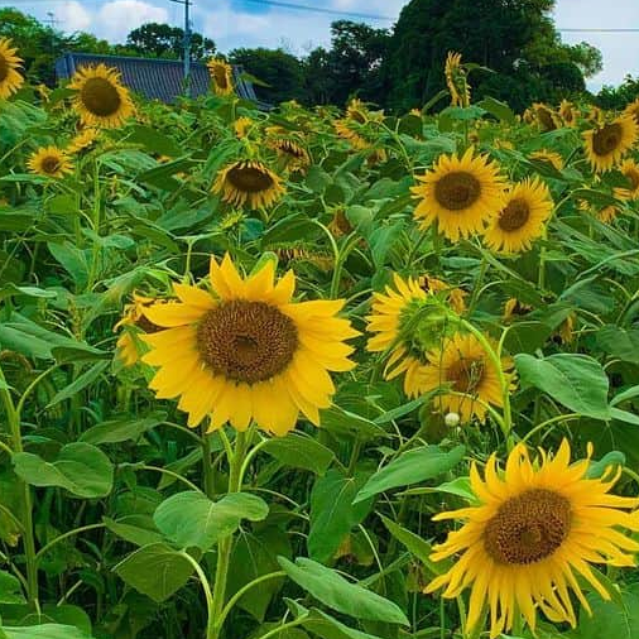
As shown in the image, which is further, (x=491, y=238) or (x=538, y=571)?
(x=491, y=238)

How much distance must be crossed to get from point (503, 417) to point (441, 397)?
0.35 m

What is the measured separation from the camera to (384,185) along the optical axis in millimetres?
4111

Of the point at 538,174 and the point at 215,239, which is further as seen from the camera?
the point at 538,174

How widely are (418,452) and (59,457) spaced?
34.0 inches

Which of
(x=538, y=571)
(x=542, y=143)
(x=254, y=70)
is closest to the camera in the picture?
(x=538, y=571)

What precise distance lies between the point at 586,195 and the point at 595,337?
4.17ft

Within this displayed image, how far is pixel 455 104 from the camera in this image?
547 centimetres

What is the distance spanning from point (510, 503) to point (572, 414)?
64cm

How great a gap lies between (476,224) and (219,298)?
5.94ft

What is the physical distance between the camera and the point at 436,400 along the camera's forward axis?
7.22ft

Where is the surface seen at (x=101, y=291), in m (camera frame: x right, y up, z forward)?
(-0.54, 0.07, 3.04)

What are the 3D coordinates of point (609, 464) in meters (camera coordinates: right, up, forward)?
(0.39, -0.20, 1.60)

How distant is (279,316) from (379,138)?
369 centimetres

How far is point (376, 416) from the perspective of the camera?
2.28 meters

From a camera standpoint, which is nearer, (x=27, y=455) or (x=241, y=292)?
(x=241, y=292)

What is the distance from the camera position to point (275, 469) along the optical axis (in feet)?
8.16

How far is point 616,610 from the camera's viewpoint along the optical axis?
1569mm

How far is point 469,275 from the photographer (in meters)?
3.48

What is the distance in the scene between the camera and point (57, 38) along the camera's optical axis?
5768cm

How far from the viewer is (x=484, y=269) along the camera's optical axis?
2.96m

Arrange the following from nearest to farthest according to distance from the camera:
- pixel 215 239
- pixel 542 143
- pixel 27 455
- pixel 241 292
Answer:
pixel 241 292
pixel 27 455
pixel 215 239
pixel 542 143

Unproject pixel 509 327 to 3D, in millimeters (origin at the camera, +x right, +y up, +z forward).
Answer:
(398, -17, 2468)
